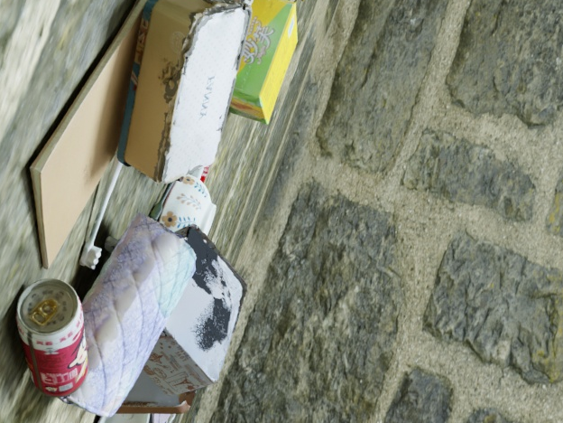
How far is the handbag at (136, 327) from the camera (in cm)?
84.8
